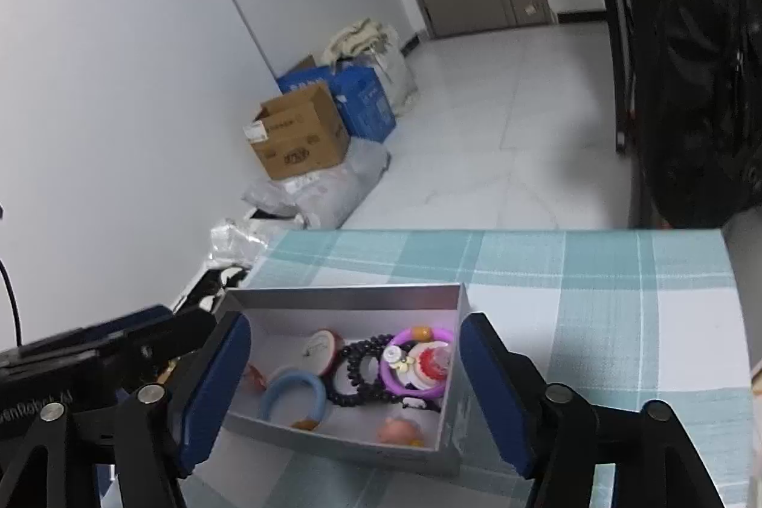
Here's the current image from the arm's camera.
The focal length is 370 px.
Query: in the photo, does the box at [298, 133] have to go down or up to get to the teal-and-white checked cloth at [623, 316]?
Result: down
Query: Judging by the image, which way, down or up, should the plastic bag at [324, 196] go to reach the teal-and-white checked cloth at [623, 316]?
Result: down
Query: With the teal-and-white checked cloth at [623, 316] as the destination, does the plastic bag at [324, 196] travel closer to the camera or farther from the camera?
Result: closer
